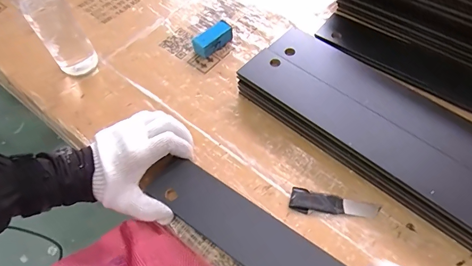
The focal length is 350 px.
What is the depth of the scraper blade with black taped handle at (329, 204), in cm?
40.1
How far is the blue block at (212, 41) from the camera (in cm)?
52.9
